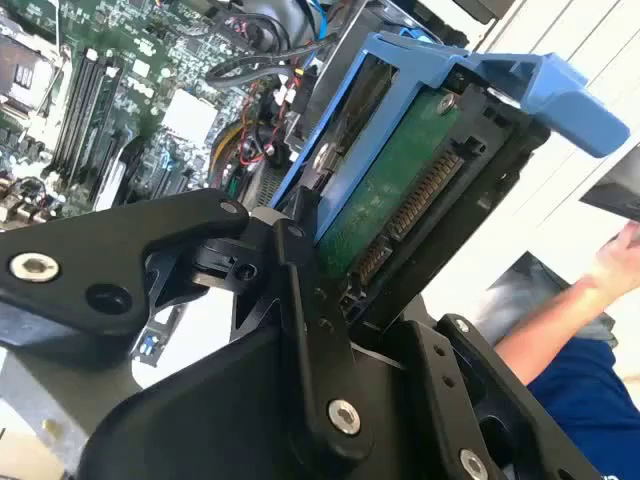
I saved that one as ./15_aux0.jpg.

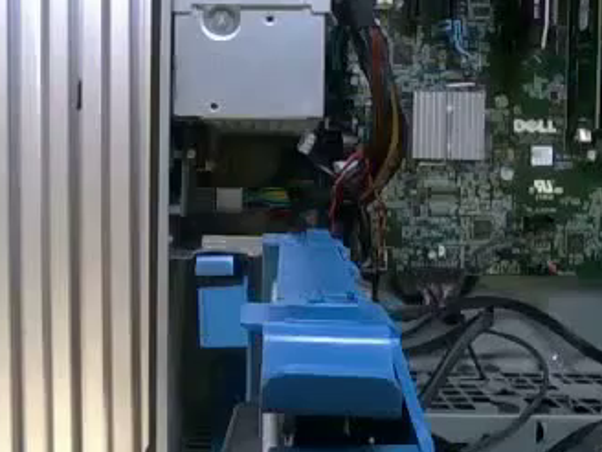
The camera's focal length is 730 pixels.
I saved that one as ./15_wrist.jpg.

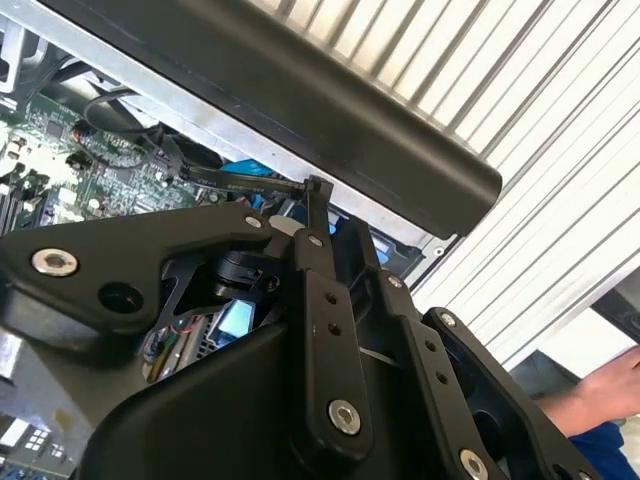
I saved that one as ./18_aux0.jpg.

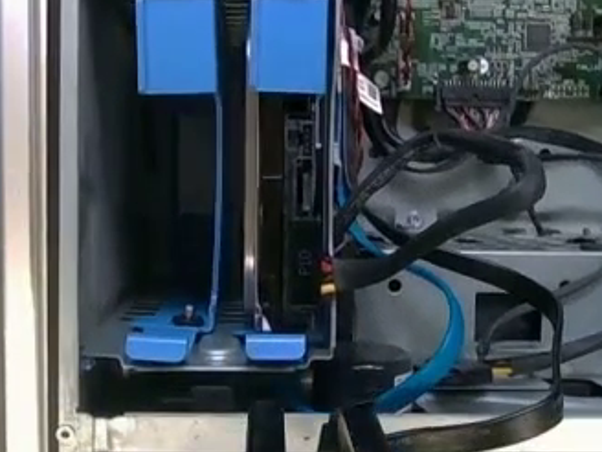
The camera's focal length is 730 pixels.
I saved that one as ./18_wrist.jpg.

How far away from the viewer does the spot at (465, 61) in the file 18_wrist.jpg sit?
33 centimeters.

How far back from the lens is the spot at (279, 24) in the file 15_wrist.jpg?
30 centimeters.

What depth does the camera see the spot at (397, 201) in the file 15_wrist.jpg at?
45 centimeters.

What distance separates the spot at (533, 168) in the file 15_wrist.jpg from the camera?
46 centimeters.

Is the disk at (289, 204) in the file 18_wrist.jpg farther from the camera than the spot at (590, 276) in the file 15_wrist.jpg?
No.

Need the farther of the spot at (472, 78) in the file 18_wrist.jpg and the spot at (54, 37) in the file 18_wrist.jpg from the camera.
The spot at (472, 78) in the file 18_wrist.jpg.

